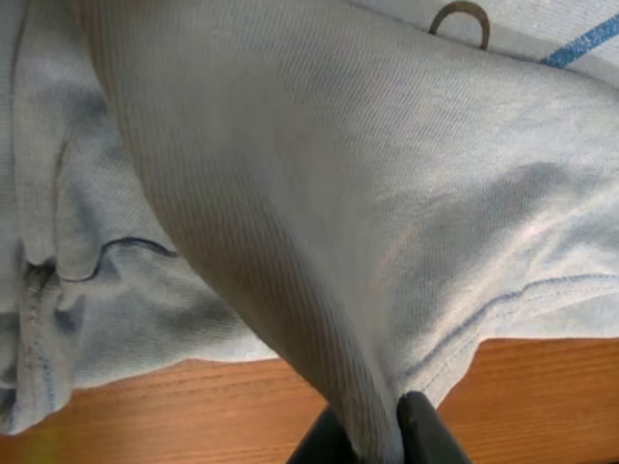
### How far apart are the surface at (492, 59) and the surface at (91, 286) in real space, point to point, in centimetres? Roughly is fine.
10 cm

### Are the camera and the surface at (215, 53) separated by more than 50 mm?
yes

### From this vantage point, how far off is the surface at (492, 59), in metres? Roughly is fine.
0.10 m

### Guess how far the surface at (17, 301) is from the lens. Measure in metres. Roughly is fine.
0.12 m

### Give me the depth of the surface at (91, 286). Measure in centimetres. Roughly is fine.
12 cm

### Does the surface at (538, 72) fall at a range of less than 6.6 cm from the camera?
no

